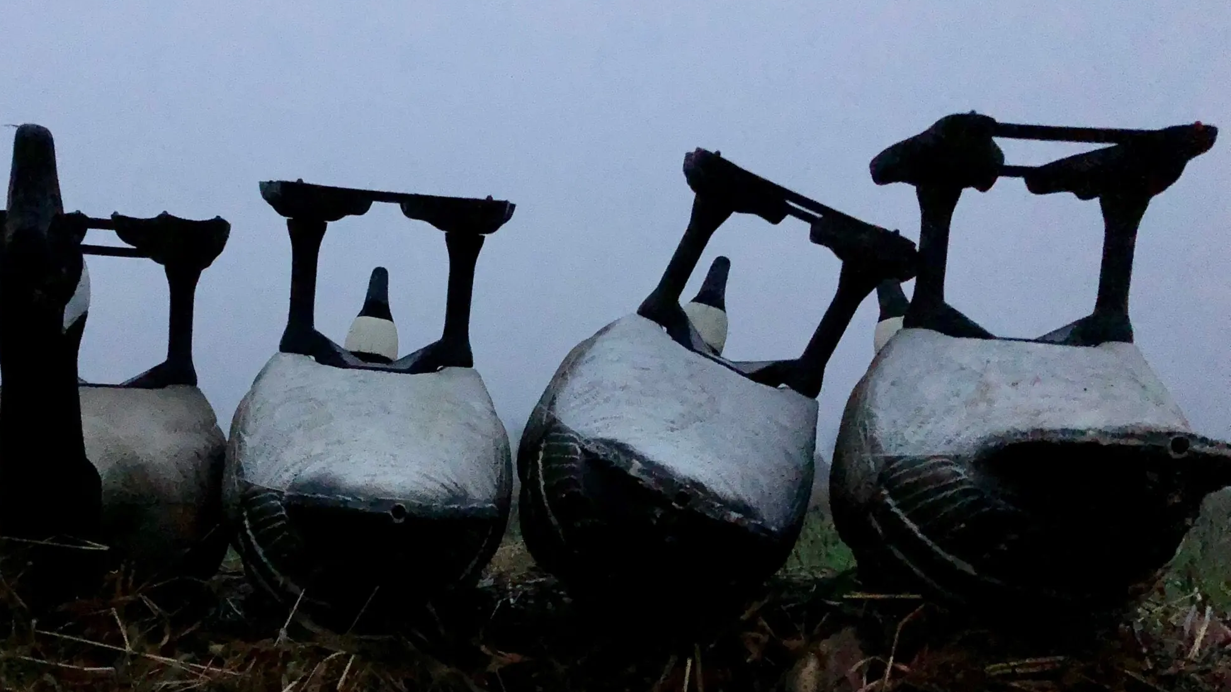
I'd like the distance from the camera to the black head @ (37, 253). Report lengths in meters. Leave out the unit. 0.99
